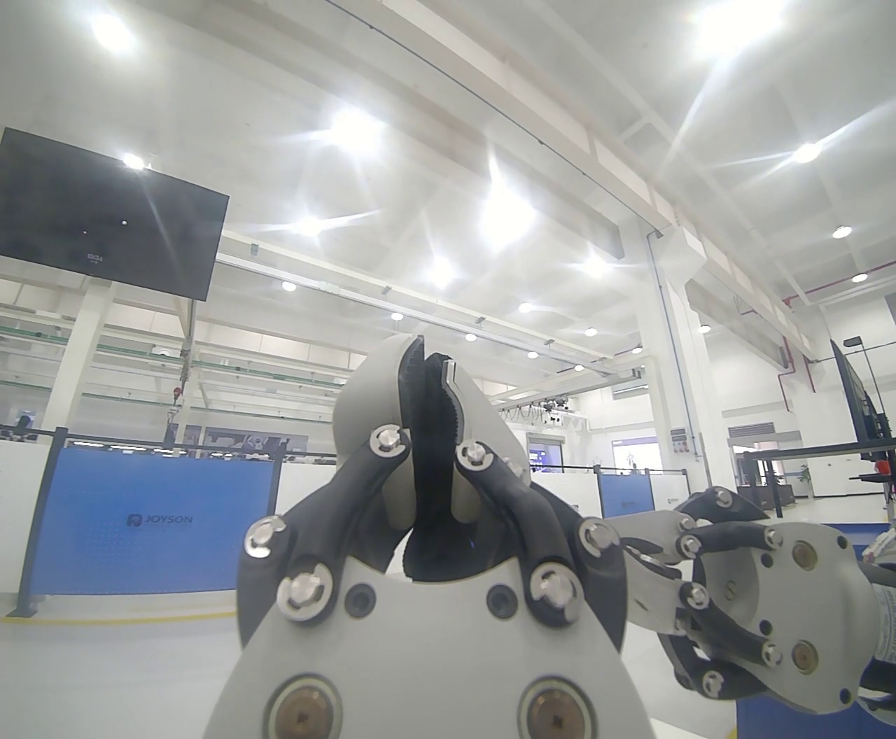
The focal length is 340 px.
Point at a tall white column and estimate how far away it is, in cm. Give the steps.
Location: (680, 373)
Edges: (644, 363), (706, 352)
Span in pixels = √((706 - 644)² + (363 - 352)²) = 63 px
Real span ≈ 117.4 cm
Depth = focal length · real span / span in pixels = 340 · 117.4 / 63 = 633.6 cm
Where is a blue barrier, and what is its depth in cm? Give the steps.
Location: (131, 524)
Edges: (147, 593), (157, 456)
Span in pixels = √((157 - 147)² + (593 - 456)²) = 137 px
Real span ≈ 94.4 cm
Depth = focal length · real span / span in pixels = 340 · 94.4 / 137 = 234.3 cm
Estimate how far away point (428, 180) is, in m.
4.54
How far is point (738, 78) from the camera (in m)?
3.55
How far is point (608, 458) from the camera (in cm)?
754.5
